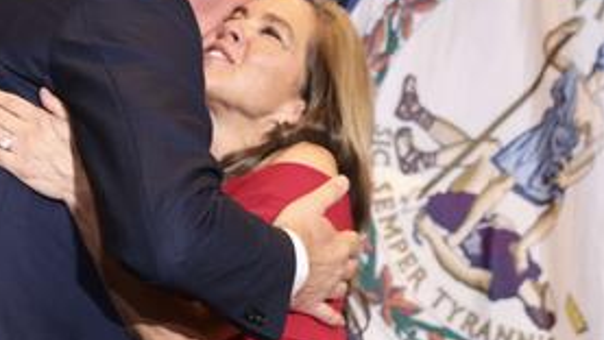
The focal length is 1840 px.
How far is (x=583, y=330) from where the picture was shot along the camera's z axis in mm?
3995

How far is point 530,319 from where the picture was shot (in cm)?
400

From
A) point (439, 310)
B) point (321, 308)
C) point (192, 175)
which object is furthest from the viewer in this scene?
point (439, 310)

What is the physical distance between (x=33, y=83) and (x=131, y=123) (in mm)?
189

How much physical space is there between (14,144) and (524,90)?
2114 mm

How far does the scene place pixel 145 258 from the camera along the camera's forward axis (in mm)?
2012

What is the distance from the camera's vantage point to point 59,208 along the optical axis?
2.11 meters

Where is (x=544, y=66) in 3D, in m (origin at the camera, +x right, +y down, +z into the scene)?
(0.52, -0.22, 4.01)

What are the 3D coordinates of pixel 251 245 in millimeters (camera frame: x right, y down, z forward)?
(-57, 86, 2107)

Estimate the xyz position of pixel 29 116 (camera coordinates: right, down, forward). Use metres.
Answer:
(-0.31, -0.06, 2.08)

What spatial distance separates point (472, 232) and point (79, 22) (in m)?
2.06

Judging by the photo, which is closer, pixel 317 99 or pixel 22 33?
pixel 22 33

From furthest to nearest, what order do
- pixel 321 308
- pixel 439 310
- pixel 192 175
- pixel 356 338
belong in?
pixel 439 310
pixel 356 338
pixel 321 308
pixel 192 175

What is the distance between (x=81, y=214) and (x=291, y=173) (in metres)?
0.63

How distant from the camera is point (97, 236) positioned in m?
2.11

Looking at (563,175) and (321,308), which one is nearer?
(321,308)

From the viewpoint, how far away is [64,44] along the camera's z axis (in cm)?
208

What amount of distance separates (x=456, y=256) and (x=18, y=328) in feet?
6.85

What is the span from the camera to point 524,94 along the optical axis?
400 cm

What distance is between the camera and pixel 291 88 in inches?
115

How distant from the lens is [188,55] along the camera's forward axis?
2097 mm

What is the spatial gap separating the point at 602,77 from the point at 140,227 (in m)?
2.21

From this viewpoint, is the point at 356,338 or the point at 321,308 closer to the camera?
the point at 321,308
